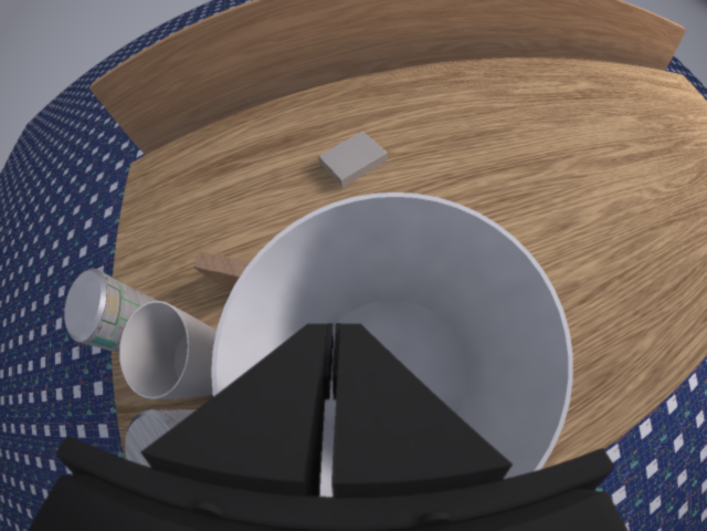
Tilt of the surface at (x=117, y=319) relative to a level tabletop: 90°
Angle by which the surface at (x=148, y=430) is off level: 0°
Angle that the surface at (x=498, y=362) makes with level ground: 84°
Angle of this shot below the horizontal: 67°
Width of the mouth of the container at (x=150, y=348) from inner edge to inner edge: 3.3in
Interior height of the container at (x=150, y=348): 3.2in
